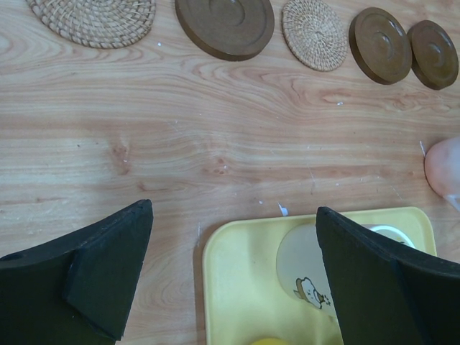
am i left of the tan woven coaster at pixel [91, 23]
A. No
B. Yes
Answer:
A
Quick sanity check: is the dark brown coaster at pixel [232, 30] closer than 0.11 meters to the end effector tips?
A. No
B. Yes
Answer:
A
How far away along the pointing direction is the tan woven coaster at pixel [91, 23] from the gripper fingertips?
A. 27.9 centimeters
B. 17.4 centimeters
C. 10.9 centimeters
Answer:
B
